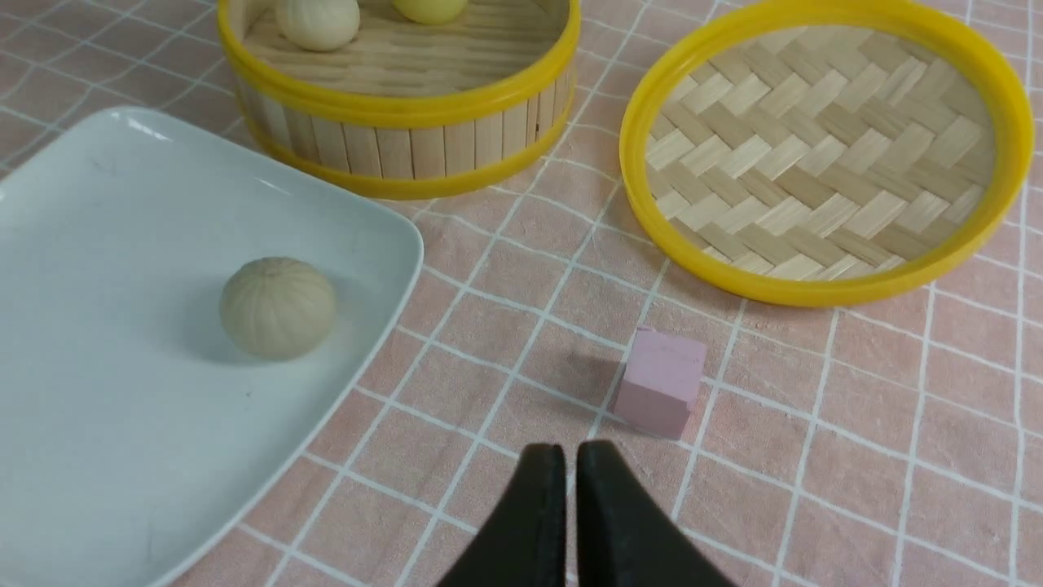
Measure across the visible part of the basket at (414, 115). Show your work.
Real span ≈ 20.6 cm
Edge pixels: (238, 99), (571, 99)
Apparent span = 571 − 238 = 333 px
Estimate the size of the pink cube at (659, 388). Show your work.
Real span ≈ 4.8 cm
Edge pixels: (646, 430), (676, 336)
Apparent span = √((676 − 646)² + (430 − 336)²) = 99 px
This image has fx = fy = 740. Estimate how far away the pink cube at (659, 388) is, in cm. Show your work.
Depth = focal length × real span / apparent span = 740 × 4.8 / 99 = 35.9 cm
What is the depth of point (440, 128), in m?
0.415
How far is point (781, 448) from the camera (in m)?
0.359
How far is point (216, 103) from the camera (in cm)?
50.0
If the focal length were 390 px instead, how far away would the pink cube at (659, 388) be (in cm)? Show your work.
Depth = focal length × real span / apparent span = 390 × 4.8 / 99 = 18.9 cm
